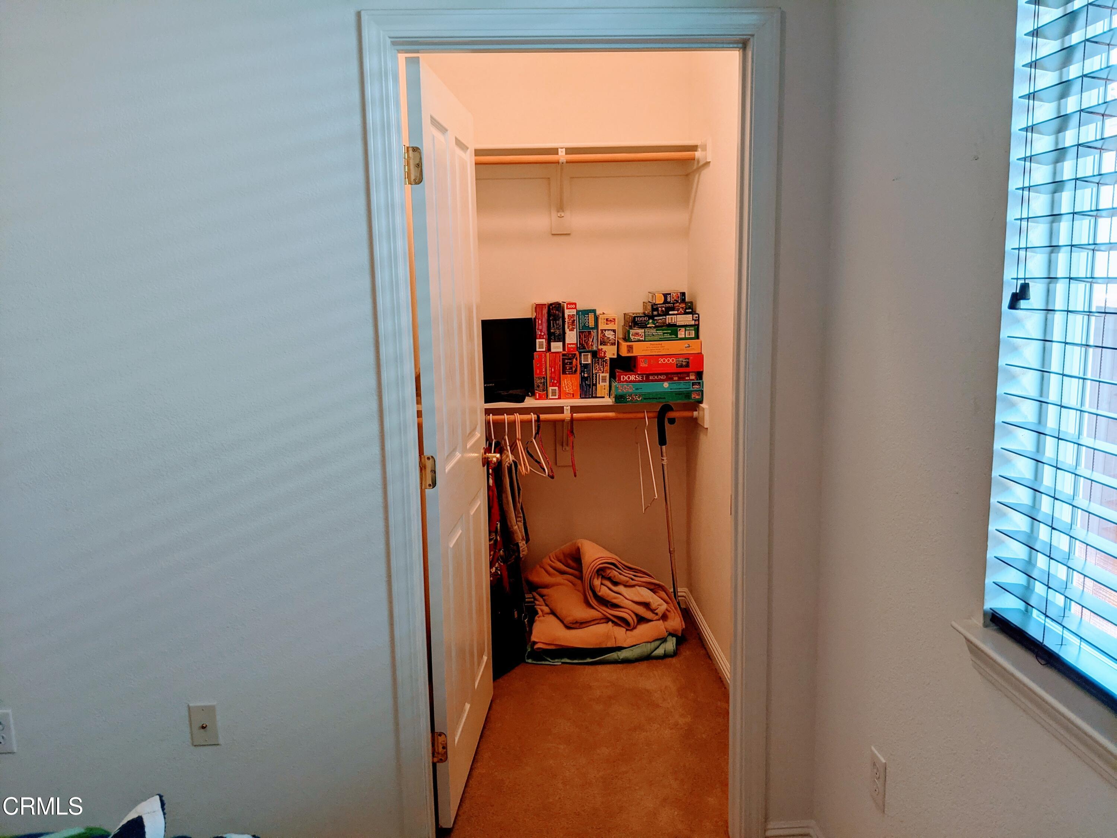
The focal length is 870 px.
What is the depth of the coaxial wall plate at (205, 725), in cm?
221.0
